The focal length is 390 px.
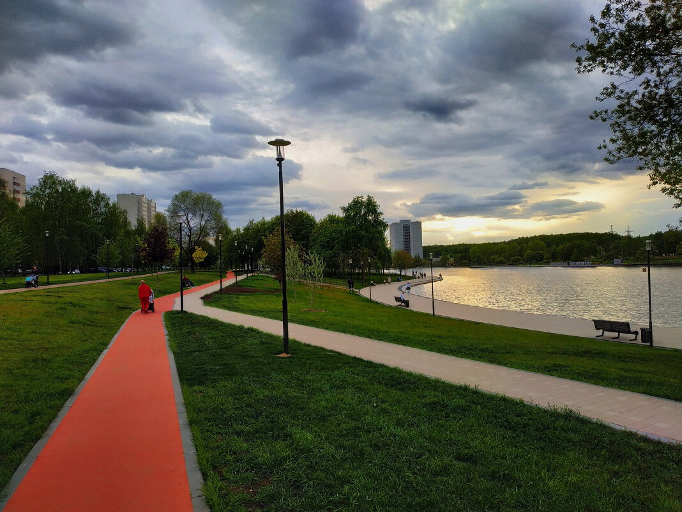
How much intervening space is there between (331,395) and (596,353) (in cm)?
994

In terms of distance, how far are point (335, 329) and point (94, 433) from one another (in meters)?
10.00

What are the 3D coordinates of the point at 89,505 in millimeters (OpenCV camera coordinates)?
(-2356, 2335, 3621)

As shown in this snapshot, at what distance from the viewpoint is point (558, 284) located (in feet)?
191

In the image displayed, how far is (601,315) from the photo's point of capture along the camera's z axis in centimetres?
2672

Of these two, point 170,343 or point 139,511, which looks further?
point 170,343

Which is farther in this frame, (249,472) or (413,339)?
(413,339)

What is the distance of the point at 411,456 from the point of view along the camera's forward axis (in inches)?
169

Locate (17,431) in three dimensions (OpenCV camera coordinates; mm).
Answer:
(-4398, 2379, 5266)

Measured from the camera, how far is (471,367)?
8789mm

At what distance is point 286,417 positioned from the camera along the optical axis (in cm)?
548

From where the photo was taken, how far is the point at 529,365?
30.2ft

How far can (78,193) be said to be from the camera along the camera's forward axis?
56.2 m

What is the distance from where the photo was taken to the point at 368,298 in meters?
37.3

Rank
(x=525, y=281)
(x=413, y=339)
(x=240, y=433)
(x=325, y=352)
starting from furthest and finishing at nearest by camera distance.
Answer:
(x=525, y=281), (x=413, y=339), (x=325, y=352), (x=240, y=433)

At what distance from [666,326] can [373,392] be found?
22597 mm

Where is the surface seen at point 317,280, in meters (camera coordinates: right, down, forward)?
(-1.64, 1.66, 26.48)

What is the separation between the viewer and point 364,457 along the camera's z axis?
4305 millimetres

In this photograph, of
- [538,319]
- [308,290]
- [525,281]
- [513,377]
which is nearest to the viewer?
[513,377]

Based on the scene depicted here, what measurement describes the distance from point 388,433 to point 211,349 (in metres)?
6.97

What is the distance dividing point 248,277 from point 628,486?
52.2 metres

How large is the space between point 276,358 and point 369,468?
18.2 ft

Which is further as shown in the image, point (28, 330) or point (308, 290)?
point (308, 290)
